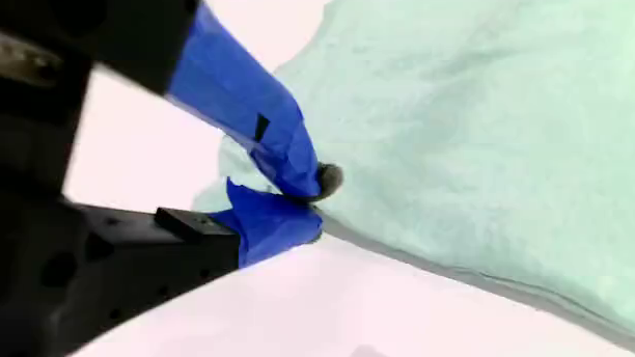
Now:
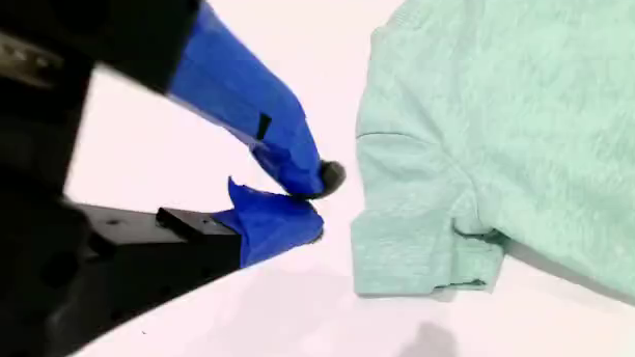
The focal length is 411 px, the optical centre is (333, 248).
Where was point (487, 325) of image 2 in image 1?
[278, 271]
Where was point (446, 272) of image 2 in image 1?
hidden
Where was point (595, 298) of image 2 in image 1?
[351, 251]
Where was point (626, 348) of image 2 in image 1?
[362, 285]
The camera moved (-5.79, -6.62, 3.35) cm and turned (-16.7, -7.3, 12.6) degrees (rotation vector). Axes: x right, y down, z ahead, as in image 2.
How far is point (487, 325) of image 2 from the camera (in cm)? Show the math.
Same point in image 1: (278, 271)
Lens distortion: small
Corrected for the turn = (278, 271) rotated by (16.7, 7.3, -12.6) degrees = (323, 156)
Disparity in y = 156 - 325 = -169 px
Pixels from centre = 156 - 248 = -92 px
Depth = (focal length * move down - pixels from centre * move ahead) / disparity = (411 * (-6.62) - (-92) * 3.35) / (-169) = (-2720.82 - (-308.2)) / (-169) = -2412.62 / (-169) = 14.3 cm
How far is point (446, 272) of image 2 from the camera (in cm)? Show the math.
Same point in image 1: hidden, so can't triangulate
Depth: about 14.6 cm
